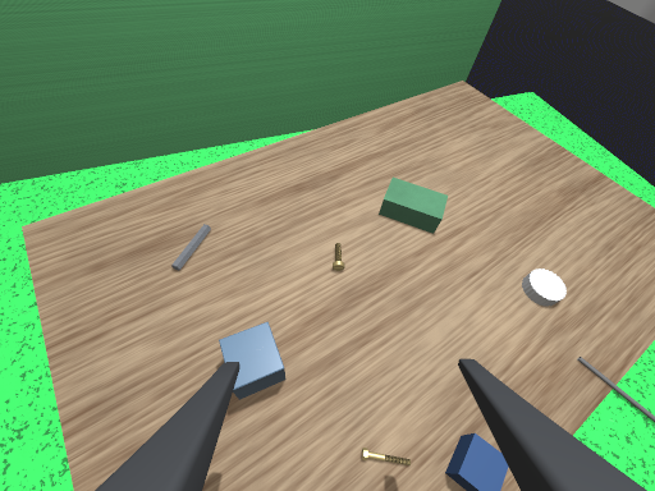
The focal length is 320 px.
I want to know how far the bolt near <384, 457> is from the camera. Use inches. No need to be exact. 8
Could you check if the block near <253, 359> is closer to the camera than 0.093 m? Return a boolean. false
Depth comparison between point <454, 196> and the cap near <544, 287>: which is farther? point <454, 196>
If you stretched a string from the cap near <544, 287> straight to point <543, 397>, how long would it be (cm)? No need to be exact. 10
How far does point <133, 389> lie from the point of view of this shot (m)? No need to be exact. 0.23
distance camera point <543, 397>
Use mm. 251
